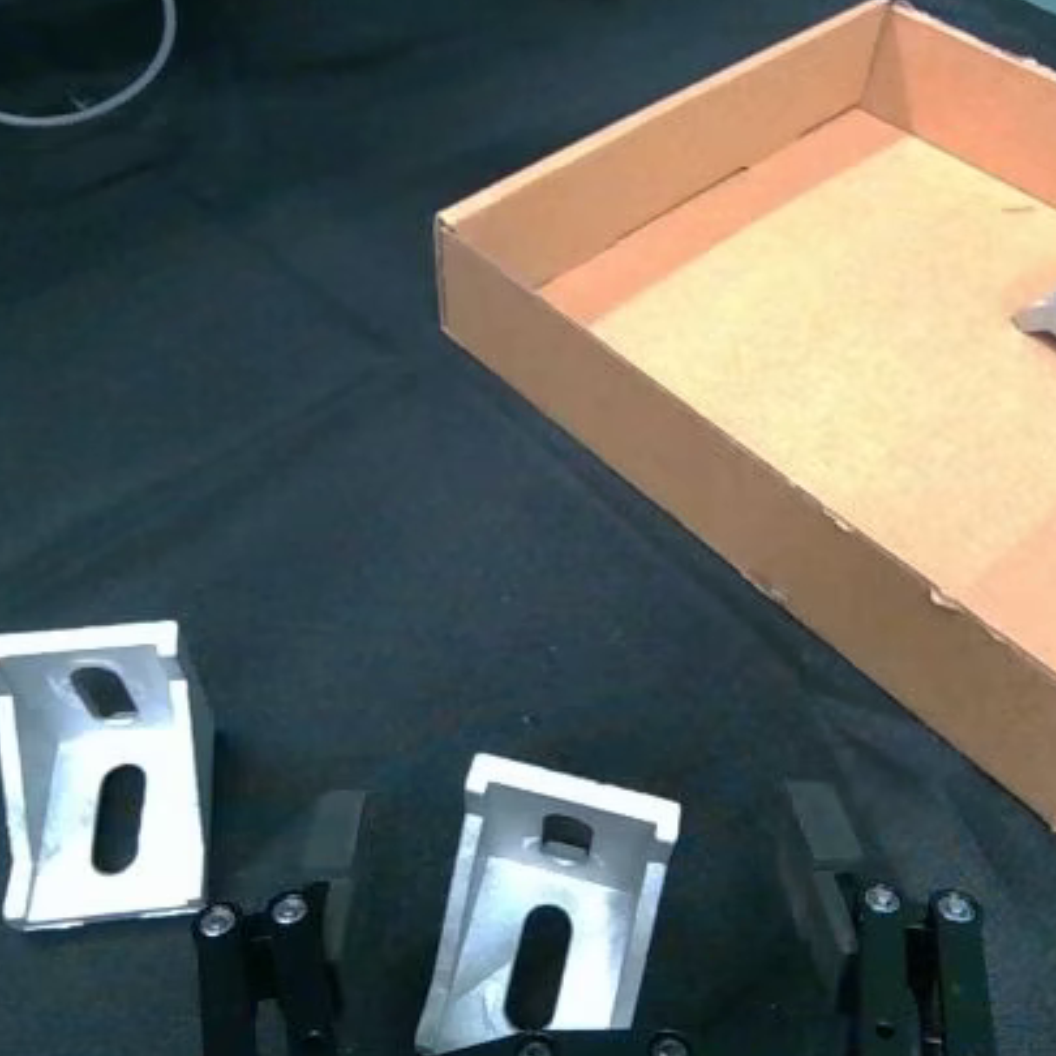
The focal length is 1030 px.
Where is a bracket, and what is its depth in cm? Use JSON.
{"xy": [102, 720], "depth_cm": 20.3}
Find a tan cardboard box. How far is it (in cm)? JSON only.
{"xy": [757, 288], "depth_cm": 31.2}
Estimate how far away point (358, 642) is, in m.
0.232
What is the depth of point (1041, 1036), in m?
0.183
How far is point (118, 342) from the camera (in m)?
0.292
